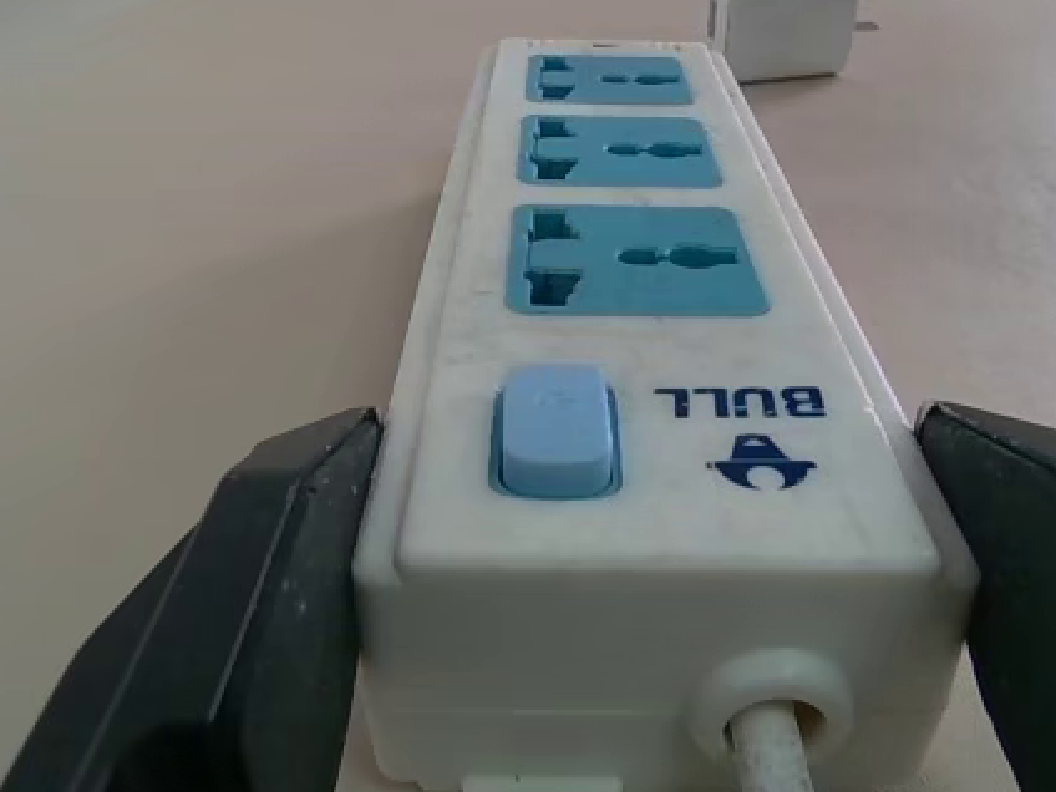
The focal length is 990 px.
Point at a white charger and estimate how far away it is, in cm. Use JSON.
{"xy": [790, 13], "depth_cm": 30.3}
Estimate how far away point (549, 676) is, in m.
0.092
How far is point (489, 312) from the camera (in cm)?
12.3
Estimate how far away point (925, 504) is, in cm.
9.2
